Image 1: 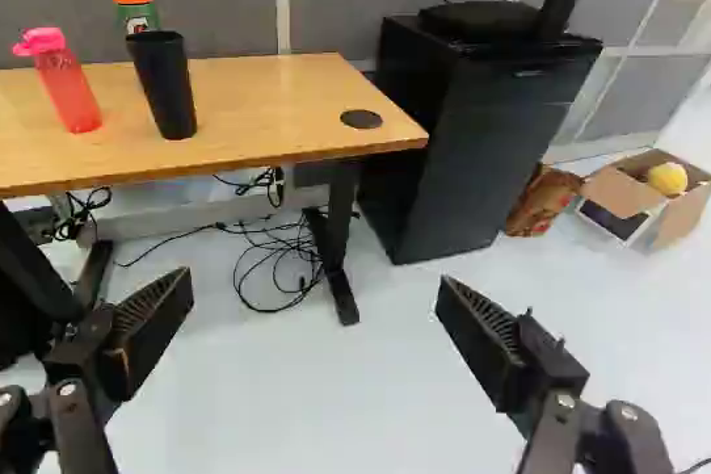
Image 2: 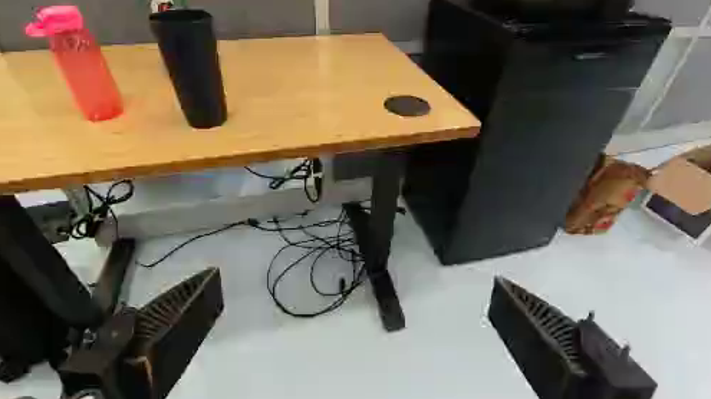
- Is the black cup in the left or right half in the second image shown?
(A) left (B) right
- (A)
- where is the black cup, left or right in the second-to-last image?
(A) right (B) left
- (B)
